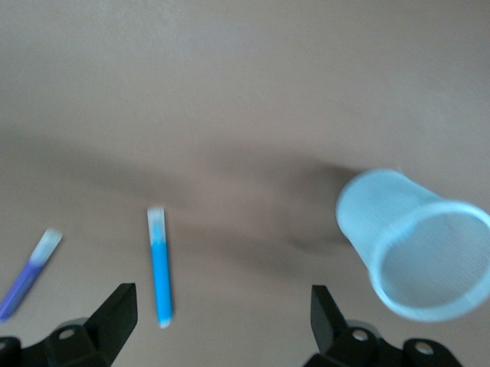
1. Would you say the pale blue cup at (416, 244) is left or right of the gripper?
right
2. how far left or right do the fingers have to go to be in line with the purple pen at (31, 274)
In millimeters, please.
210 mm left
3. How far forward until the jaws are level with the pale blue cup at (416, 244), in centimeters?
11.2 cm
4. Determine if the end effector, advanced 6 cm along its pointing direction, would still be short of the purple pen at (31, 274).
yes
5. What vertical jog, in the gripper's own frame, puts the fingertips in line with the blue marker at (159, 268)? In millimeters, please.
42 mm down
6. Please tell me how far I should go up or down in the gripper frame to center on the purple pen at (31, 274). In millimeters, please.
49 mm down
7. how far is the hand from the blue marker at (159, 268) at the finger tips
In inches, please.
6.4 in
